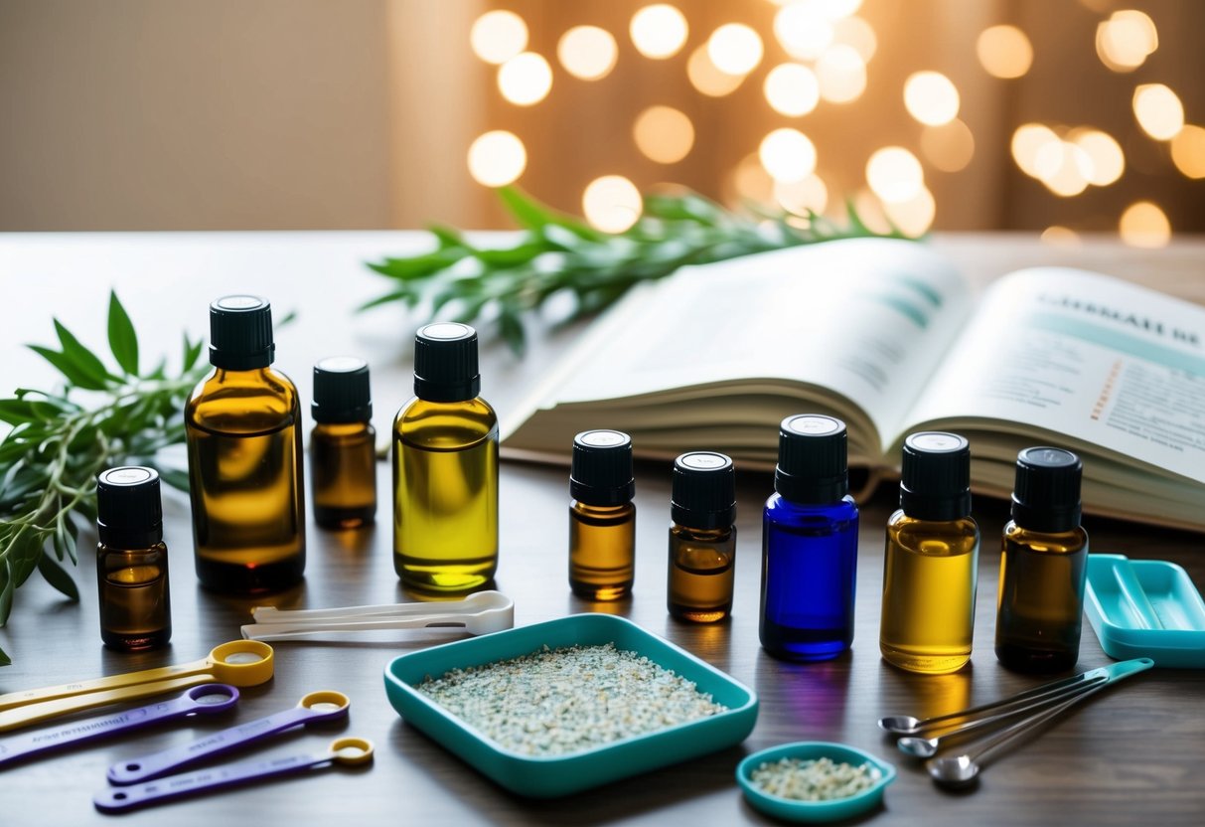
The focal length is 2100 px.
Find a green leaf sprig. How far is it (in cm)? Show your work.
Position in the image: (588, 254)
Edge pixels: (362, 307), (897, 231)
Apparent size = sqrt((897 - 362)^2 + (307 - 231)^2) = 540 px
Physical size ≈ 28.8 cm
Depth = focal length * physical size / apparent size = 2100 * 28.8 / 540 = 112.0 cm
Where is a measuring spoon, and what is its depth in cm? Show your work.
Position in the image: (230, 776)
Edge pixels: (95, 803), (370, 747)
Apparent size = sqrt((370 - 95)^2 + (803 - 747)^2) = 281 px
Physical size ≈ 8.6 cm
Depth = focal length * physical size / apparent size = 2100 * 8.6 / 281 = 64.3 cm
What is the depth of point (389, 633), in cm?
74.2
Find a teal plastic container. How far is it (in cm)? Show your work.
Position in the image: (576, 762)
Edge pixels: (388, 693), (753, 715)
Apparent size = sqrt((753 - 388)^2 + (715 - 693)^2) = 366 px
Physical size ≈ 11.5 cm
Depth = focal length * physical size / apparent size = 2100 * 11.5 / 366 = 66.0 cm
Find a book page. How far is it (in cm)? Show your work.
Position in the image: (781, 326)
Edge pixels: (546, 384), (969, 304)
Apparent size = sqrt((969 - 546)^2 + (384 - 304)^2) = 430 px
Physical size ≈ 19.2 cm
Depth = focal length * physical size / apparent size = 2100 * 19.2 / 430 = 93.8 cm
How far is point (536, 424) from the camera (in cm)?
90.1
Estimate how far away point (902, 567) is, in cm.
71.1
